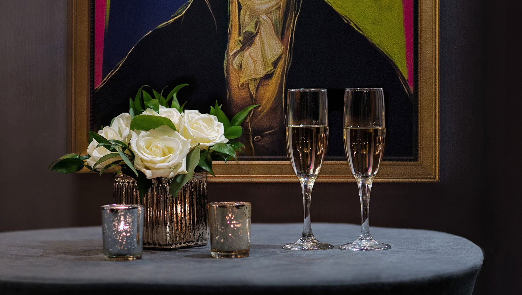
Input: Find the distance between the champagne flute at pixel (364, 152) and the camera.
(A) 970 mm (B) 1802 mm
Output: A
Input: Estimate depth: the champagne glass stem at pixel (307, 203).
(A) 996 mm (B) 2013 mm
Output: A
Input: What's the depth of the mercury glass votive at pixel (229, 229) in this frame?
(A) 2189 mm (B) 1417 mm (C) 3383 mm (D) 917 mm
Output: D
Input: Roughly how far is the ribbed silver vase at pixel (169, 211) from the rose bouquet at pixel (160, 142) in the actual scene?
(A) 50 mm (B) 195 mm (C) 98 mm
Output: C
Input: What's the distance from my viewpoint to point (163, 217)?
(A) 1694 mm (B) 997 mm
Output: B
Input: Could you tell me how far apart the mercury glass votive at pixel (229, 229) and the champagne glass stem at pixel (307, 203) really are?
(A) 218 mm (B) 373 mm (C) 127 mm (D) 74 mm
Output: C
